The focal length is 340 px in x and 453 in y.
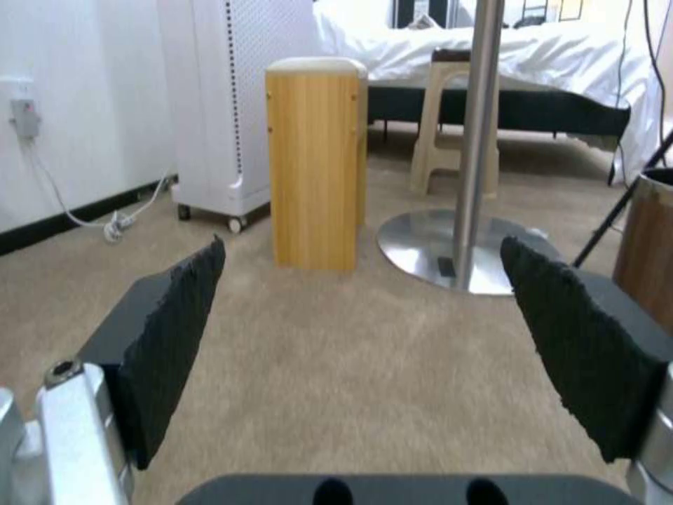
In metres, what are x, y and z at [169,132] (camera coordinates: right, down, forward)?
(-0.783, -0.415, 1.571)

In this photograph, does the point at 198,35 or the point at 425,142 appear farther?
the point at 425,142

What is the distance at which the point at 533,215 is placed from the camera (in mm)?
1444

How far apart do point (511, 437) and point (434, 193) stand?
1.20 m

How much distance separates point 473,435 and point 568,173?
1.99 metres

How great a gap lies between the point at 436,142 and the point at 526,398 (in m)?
1.25

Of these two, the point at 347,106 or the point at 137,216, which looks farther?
the point at 137,216

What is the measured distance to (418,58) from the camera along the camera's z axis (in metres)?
2.02

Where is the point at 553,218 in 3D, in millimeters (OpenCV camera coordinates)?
(908, -106, 1424)

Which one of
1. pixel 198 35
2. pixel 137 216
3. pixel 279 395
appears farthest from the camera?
pixel 137 216

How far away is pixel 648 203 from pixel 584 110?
1.44 m

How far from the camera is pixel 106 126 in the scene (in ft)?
4.26

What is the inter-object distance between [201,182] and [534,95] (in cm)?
183.6

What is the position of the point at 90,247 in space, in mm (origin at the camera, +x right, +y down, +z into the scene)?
(-827, -10, 1128)

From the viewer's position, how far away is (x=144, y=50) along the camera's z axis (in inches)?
55.75

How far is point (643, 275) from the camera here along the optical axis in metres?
0.74

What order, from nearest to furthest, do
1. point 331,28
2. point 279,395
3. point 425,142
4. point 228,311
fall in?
point 279,395 → point 228,311 → point 425,142 → point 331,28

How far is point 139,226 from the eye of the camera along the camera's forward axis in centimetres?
127.7

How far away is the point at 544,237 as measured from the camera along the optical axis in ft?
4.13

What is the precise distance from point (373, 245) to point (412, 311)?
342 millimetres

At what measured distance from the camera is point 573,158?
244.9cm

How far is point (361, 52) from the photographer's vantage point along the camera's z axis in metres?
2.11

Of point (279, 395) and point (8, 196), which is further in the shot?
point (8, 196)
